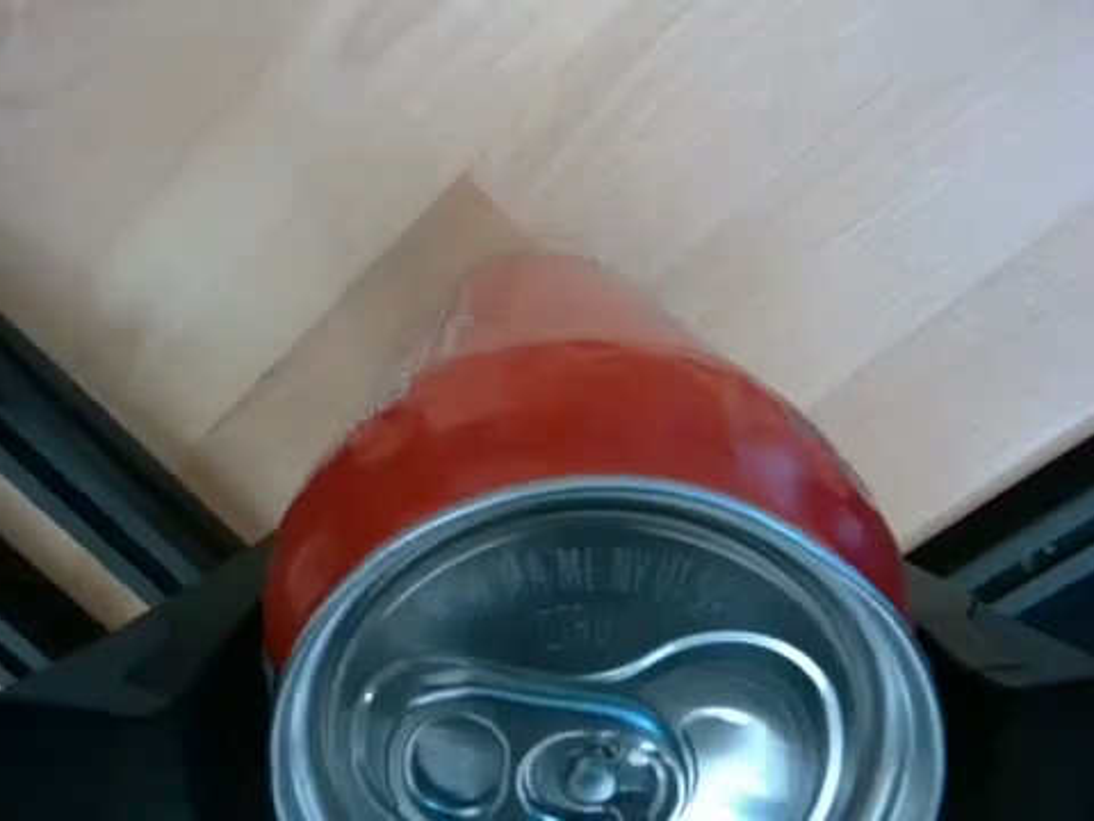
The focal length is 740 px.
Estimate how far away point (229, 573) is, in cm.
8.4
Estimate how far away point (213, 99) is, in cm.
16.3
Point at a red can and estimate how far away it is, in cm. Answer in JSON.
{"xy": [566, 386], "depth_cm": 6.6}
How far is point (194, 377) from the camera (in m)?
0.188
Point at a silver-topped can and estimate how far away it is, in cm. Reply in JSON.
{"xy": [602, 651], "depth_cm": 6.3}
